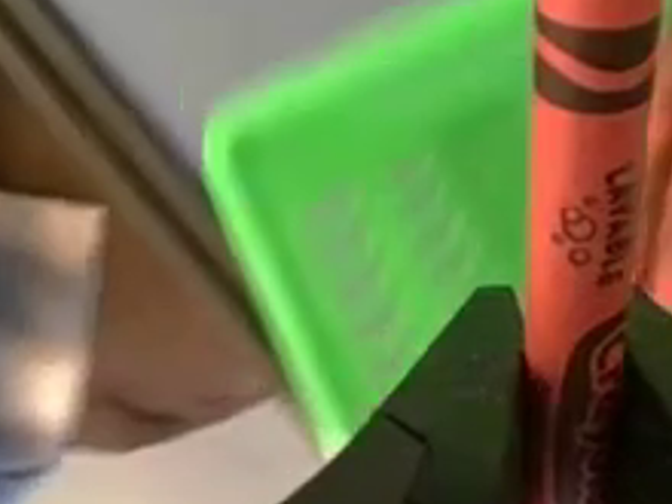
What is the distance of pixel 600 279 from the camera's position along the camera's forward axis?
2.99 inches

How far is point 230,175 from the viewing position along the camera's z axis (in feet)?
0.499

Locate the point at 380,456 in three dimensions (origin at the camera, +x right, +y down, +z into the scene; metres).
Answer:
(0.003, 0.014, 0.069)

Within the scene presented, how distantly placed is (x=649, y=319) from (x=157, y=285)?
0.622 feet

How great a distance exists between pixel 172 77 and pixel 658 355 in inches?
6.56

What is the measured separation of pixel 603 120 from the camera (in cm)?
6.8

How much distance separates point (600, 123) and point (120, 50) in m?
0.181

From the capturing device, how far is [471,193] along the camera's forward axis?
7.35 inches

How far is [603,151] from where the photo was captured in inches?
2.74

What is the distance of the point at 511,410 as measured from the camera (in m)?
0.074

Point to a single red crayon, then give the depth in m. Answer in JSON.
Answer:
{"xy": [588, 172], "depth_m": 0.071}

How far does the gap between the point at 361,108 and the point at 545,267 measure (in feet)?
0.261

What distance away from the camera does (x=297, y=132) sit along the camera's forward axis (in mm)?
153

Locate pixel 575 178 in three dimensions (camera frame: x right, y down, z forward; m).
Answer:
(0.018, -0.005, 0.071)

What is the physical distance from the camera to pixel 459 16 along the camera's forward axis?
0.132 m
